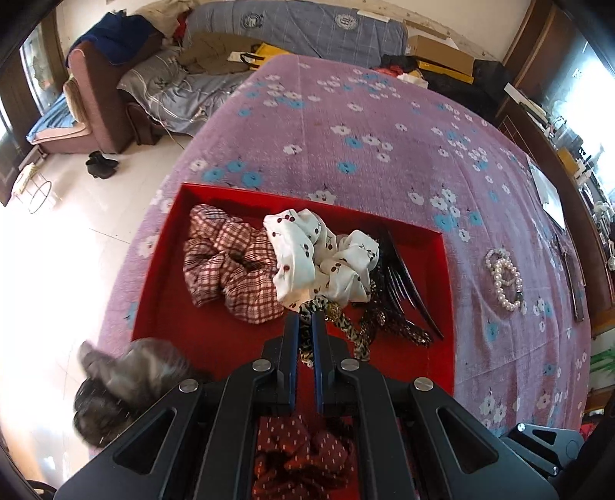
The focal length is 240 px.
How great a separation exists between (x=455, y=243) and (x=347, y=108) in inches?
10.38

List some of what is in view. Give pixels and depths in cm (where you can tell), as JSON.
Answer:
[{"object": "red dotted scrunchie", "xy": [304, 454], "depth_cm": 10.9}, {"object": "plaid scrunchie", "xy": [227, 265], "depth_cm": 14.9}, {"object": "white cherry scrunchie", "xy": [308, 250], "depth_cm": 14.5}, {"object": "red tray", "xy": [442, 304], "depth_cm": 17.8}, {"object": "leopard-print hair band", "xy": [348, 327]}, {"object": "grey sheer scrunchie", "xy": [123, 385], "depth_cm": 8.1}]

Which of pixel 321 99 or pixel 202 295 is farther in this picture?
pixel 321 99

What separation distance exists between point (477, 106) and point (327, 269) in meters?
1.438

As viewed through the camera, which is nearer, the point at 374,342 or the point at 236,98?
the point at 374,342

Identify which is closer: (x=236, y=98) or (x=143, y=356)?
(x=143, y=356)

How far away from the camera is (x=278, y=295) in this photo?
140 mm

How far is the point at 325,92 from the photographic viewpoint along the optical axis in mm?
341

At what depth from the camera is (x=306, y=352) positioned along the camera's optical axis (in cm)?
11.0

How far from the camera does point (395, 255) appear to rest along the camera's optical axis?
16.6cm

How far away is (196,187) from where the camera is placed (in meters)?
0.170

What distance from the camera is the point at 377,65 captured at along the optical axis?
1004 millimetres

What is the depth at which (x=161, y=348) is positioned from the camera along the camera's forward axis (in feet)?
0.339

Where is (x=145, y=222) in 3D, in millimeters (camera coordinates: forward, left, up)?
(192, 158, 34)

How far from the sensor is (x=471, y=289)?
0.703 ft

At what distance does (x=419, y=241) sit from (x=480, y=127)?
50.7 cm

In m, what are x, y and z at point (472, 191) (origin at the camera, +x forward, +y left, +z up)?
(0.290, -0.257, 0.101)

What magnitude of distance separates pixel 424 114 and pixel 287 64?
303 mm
